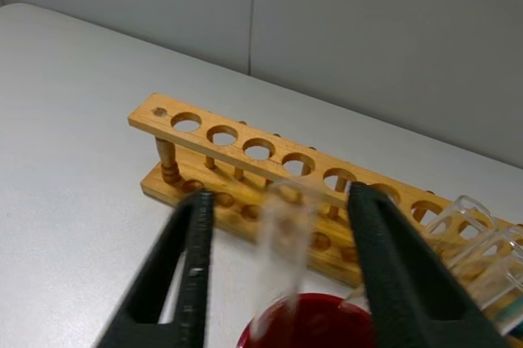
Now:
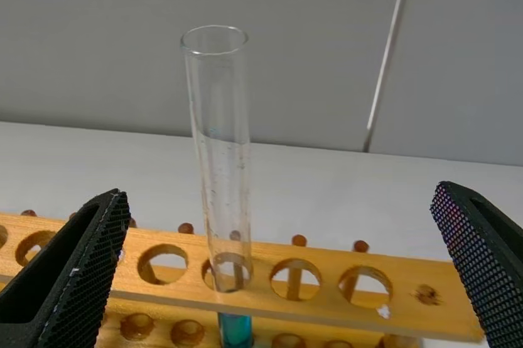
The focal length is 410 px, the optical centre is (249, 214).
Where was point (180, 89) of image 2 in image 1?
[458, 100]
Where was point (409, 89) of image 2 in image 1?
out of view
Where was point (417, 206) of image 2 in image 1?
out of view
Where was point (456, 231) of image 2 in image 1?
on the gripper
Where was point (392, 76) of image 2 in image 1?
out of view
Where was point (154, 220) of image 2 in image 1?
hidden
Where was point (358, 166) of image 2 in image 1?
out of view
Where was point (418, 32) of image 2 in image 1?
out of view
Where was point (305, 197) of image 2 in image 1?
out of view
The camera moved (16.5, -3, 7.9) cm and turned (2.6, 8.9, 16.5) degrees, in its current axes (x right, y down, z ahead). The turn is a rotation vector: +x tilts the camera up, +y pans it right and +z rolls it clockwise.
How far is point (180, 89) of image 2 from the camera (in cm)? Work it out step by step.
Match in image 1: (458, 100)
Lens distortion: small
Corrected for the turn = (458, 100) rotated by (-2.6, -8.9, -16.5) degrees = (347, 83)
Shift in x = 347 - 180 = 167 px
Pixels from centre = 347 - 249 = 98 px
Depth = (focal length * move right - pixels from centre * move ahead) / shift = (410 * 16.5 - 98 * 7.9) / 167 = (6765 - 774.2) / 167 = 5990.8 / 167 = 35.9 cm
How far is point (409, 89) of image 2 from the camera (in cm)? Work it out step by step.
Match in image 1: out of view, so can't triangulate
Depth ≈ 31.7 cm
